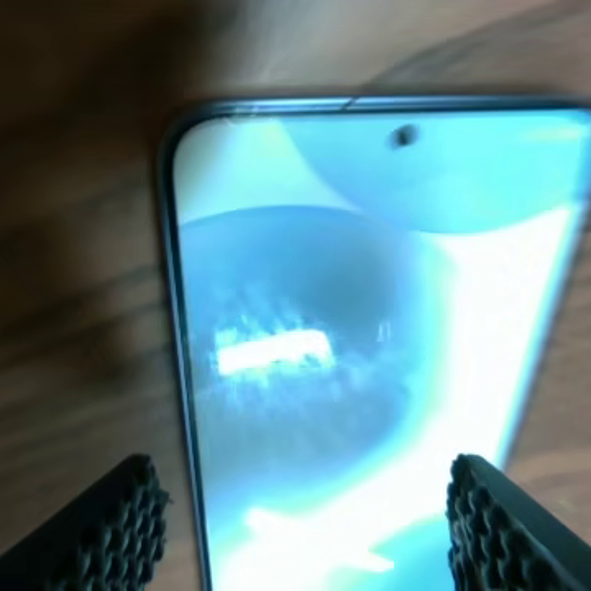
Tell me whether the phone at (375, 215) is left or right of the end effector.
Right.
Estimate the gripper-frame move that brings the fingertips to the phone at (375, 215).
Right 0.016 meters / up 0.043 meters / forward 0.023 meters.
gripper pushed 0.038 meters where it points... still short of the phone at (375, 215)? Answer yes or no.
No.
